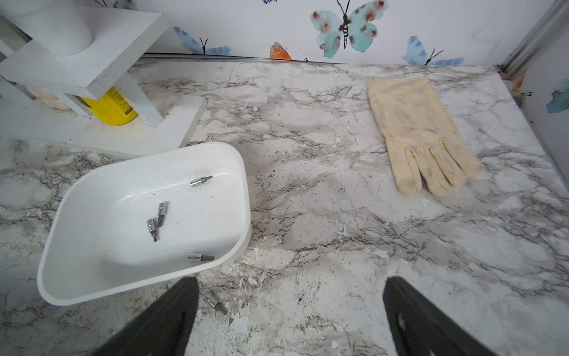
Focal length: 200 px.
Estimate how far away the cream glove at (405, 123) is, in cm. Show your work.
Real span ≈ 23.9 cm
Endpoints: (377, 78), (448, 190)
Apparent span = √((448 − 377)² + (190 − 78)²) = 133 px
Depth = focal length × real span ÷ apparent span = 200 × 23.9 ÷ 133 = 35.9 cm
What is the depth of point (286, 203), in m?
0.315
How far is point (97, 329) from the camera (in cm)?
25.1
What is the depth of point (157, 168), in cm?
30.1
